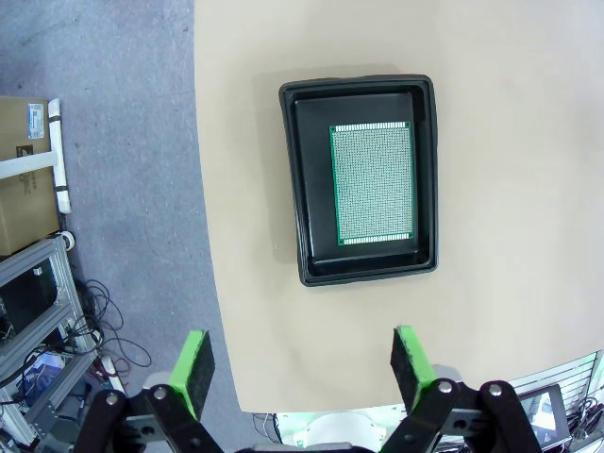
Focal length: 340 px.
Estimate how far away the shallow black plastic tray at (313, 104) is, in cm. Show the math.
Physical size ≈ 13.4 cm
Opposite edges: (292, 185), (436, 169)
Size in pixels = sqrt((436 - 292)^2 + (185 - 169)^2) = 145 px
Depth = focal length * physical size / size in pixels = 340 * 13.4 / 145 = 31.4 cm
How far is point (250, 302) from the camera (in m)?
0.368
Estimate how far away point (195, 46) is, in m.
0.289
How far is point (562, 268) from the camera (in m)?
0.361
